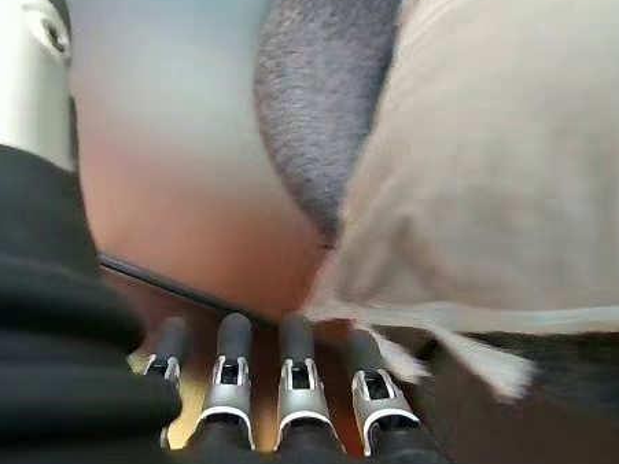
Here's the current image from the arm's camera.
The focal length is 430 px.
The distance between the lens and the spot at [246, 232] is 95.1 cm.
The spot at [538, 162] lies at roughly 22.5 cm from the camera.
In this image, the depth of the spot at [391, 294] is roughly 28.0 cm.
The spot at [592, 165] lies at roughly 21.5 cm from the camera.
